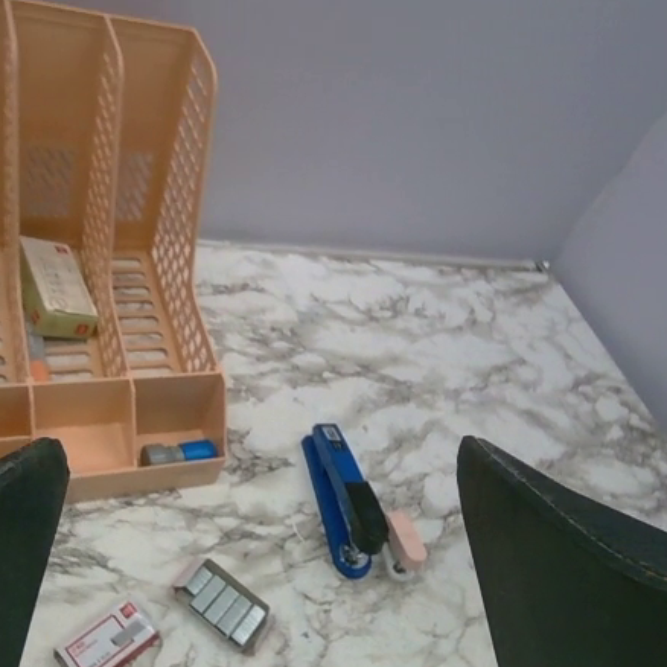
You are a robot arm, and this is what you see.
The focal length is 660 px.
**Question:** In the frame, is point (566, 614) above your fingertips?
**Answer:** No.

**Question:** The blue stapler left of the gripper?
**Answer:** No.

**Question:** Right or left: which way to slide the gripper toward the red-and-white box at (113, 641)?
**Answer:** left

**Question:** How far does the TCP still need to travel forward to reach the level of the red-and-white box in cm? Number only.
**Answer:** 7.7

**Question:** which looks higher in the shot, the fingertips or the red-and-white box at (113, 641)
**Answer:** The fingertips.

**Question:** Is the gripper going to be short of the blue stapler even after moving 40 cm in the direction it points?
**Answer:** No.

